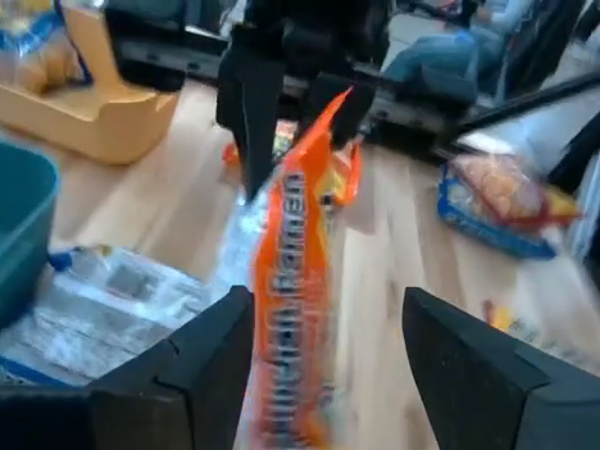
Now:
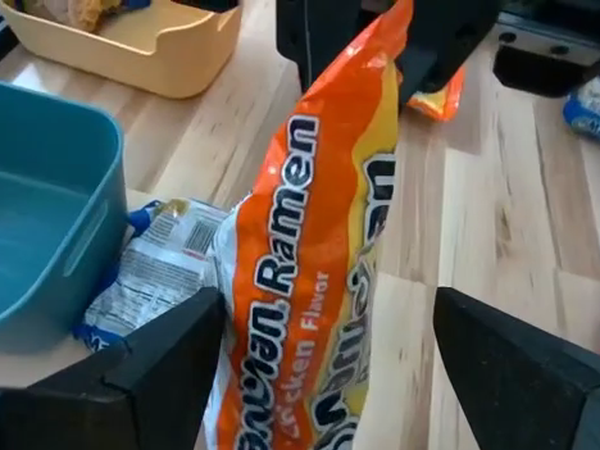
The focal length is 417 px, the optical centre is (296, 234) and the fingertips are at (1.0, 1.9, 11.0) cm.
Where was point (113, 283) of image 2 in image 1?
[25, 316]
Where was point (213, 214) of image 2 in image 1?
[139, 260]
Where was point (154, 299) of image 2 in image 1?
[69, 330]
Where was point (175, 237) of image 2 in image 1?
[97, 277]
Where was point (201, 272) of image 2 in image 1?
[123, 308]
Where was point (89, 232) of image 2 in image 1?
[15, 256]
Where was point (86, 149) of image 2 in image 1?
[18, 189]
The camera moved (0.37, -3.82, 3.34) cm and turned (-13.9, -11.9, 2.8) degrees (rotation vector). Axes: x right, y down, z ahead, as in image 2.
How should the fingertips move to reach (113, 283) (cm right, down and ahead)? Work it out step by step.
Same point in image 1: (25, 316)
Lens distortion: small
Corrected for the turn = (25, 316) rotated by (13.9, 11.9, -2.8) degrees = (140, 220)
Shift in y = 220 - 283 = -63 px
Pixels from centre = 220 - 234 = -14 px
Depth = (focal length * move down - pixels from centre * move ahead) / shift = (417 * (-3.82) - (-14) * 3.34) / (-63) = (-1592.94 - (-46.76)) / (-63) = -1546.18 / (-63) = 24.5 cm
Right of the camera = (x - centre x) * depth / focal length = (113 - 296) * 24.5 / 417 = -10.8 cm
Down from the camera = (y - centre y) * depth / focal length = (283 - 234) * 24.5 / 417 = 2.9 cm
From the fingertips = (right, down, depth) - fingertips = (-10.8, 2.9, 24.5) - (1.0, 1.9, 11.0) = (-11.8, 1.0, 13.5) cm
Would closing now pinch that exact spot? no
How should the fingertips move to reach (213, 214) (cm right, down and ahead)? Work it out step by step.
Same point in image 1: (139, 260)
Lens distortion: small
Corrected for the turn = (139, 260) rotated by (13.9, 11.9, -2.8) degrees = (230, 164)
Shift in y = 164 - 214 = -50 px
Pixels from centre = 164 - 234 = -70 px
Depth = (focal length * move down - pixels from centre * move ahead) / shift = (417 * (-3.82) - (-70) * 3.34) / (-50) = (-1592.94 - (-233.8)) / (-50) = -1359.14 / (-50) = 27.2 cm
Right of the camera = (x - centre x) * depth / focal length = (213 - 296) * 27.2 / 417 = -5.4 cm
Down from the camera = (y - centre y) * depth / focal length = (214 - 234) * 27.2 / 417 = -1.3 cm
From the fingertips = (right, down, depth) - fingertips = (-5.4, -1.3, 27.2) - (1.0, 1.9, 11.0) = (-6.4, -3.2, 16.2) cm
Would closing now pinch that exact spot? no
